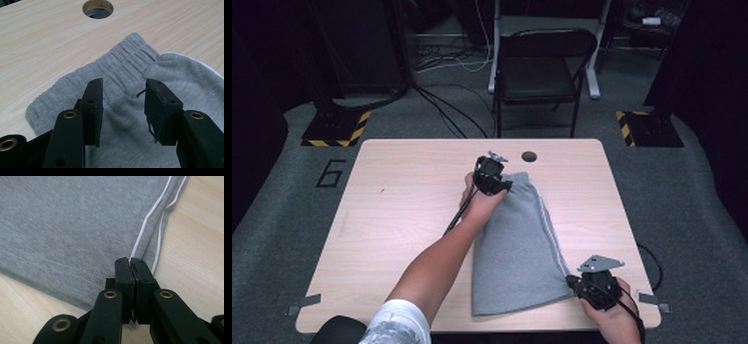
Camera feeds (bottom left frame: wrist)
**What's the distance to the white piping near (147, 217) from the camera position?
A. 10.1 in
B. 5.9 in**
B. 5.9 in

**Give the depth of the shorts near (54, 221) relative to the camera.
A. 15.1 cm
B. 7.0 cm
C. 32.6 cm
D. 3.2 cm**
A. 15.1 cm

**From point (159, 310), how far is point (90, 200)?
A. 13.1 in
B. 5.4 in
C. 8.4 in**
B. 5.4 in

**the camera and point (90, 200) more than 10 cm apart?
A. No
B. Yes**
B. Yes

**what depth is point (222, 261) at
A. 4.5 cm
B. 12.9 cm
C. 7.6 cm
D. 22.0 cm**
B. 12.9 cm

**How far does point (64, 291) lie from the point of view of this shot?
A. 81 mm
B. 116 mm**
B. 116 mm

